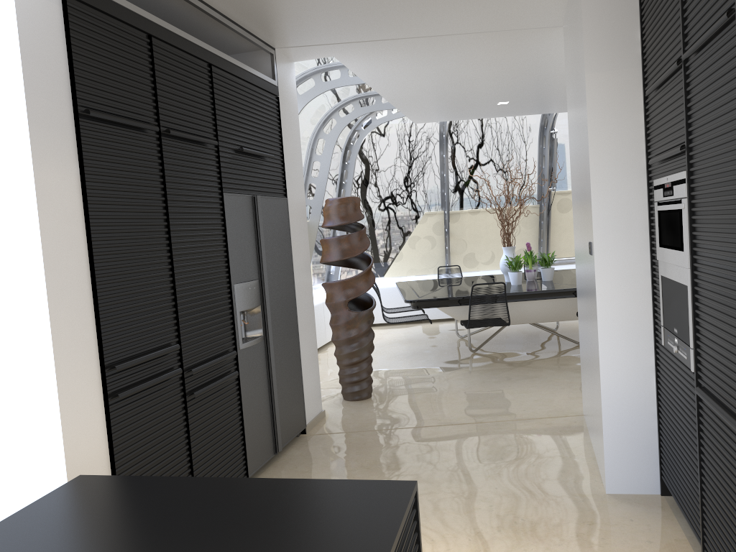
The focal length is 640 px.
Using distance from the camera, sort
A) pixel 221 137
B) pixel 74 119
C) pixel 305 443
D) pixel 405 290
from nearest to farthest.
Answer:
pixel 74 119 → pixel 221 137 → pixel 305 443 → pixel 405 290

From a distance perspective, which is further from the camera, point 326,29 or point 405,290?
point 405,290

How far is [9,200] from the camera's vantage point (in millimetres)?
2395

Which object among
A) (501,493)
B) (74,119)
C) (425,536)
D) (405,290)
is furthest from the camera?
(405,290)

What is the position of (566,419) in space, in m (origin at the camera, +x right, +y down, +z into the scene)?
(1.49, 1.07, 4.76)

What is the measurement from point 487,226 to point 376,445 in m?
6.34

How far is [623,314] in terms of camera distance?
3.35m

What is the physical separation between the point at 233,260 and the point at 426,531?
1887 millimetres

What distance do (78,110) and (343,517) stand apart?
2020 millimetres

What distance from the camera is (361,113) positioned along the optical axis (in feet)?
26.9

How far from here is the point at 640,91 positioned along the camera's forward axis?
128 inches

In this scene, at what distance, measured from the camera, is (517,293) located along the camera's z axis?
6.66 m

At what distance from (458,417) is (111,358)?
118 inches

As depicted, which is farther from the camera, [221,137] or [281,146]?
[281,146]

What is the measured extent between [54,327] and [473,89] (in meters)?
5.27

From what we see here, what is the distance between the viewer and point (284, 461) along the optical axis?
14.1 feet

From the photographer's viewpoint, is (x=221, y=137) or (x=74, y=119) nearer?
(x=74, y=119)

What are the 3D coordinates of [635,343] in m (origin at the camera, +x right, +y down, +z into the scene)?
(1.41, 0.35, 3.35)

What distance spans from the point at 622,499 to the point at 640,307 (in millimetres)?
1017

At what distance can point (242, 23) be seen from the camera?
4100mm

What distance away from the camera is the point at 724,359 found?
220 cm

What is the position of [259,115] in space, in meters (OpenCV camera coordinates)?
(-0.74, -1.10, 4.37)

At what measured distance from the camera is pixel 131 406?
2834mm
